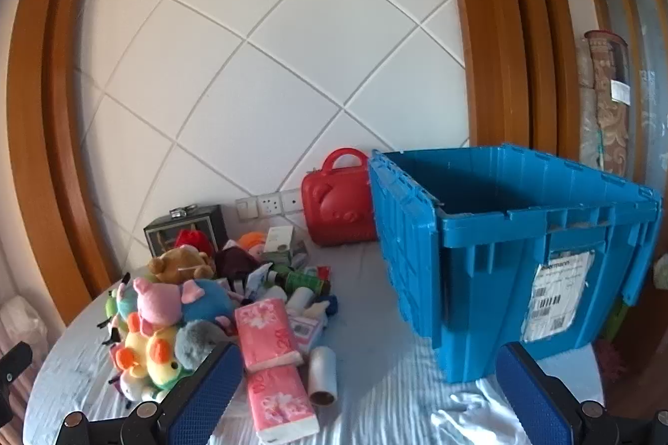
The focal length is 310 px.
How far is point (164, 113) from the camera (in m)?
0.821
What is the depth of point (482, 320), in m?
0.386
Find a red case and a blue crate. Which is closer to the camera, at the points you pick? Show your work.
Red case: at (338, 205), depth ~ 91.4 cm
Blue crate: at (520, 263), depth ~ 34.3 cm
Comparison: 34.3 < 91.4
Closer to the camera: blue crate
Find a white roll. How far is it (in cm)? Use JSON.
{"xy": [324, 375], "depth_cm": 45.8}
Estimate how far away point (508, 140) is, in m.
0.956
